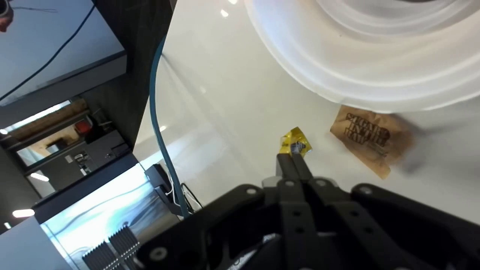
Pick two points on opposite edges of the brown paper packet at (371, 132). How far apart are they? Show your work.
True size ≈ 5.9 cm
Edges: (341, 106), (401, 158)
Apparent size = √((401 − 341)² + (158 − 106)²) = 79 px
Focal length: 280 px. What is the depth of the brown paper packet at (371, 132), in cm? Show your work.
Depth = focal length × true size / apparent size = 280 × 5.9 / 79 = 20.9 cm
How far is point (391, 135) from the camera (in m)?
0.201
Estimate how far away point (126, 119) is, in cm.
357.0
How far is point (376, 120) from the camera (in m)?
0.206
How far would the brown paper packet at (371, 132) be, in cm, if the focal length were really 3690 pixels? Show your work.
Depth = focal length × true size / apparent size = 3690 × 5.9 / 79 = 275.6 cm
